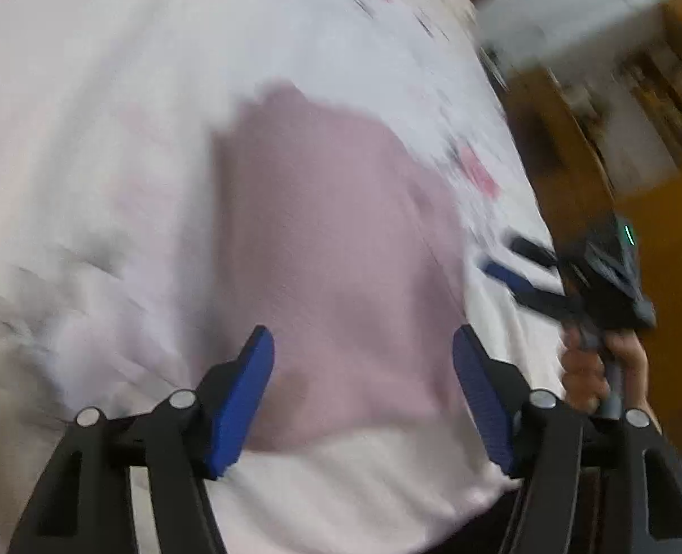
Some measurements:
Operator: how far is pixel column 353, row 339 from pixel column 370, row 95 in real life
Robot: 34.8 centimeters
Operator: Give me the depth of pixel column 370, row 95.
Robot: 42.2 centimeters
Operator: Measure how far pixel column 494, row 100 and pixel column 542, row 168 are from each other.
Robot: 97.9 centimeters
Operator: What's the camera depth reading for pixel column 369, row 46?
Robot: 47.9 centimeters
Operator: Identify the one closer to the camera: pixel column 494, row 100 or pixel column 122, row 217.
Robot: pixel column 122, row 217
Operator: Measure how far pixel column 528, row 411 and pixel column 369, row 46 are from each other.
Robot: 57.7 centimeters
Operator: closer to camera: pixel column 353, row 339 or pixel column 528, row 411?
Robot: pixel column 528, row 411
